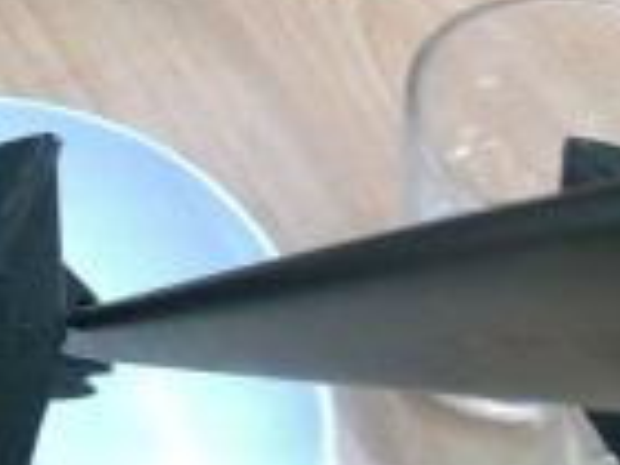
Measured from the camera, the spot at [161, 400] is 0.24 meters away.
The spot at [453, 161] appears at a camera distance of 0.25 meters.
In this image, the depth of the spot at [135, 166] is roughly 0.27 meters.
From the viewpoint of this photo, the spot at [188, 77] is 0.31 meters away.
